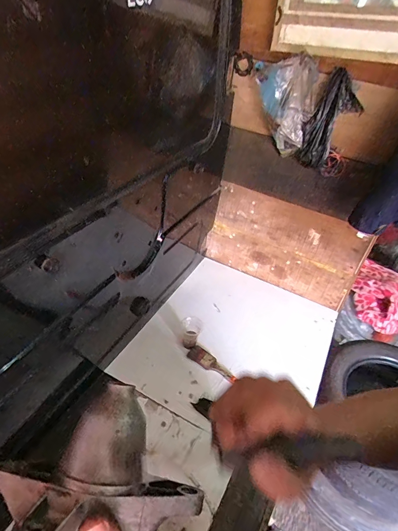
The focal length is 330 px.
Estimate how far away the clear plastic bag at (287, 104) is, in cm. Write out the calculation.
Endpoints: (264, 61), (288, 156)
True size ~ 28.4 cm
Size in pixels = sqrt((288 - 264)**2 + (156 - 61)**2) = 98 px
Depth = focal length * true size / size in pixels = 330 * 28.4 / 98 = 95.6 cm
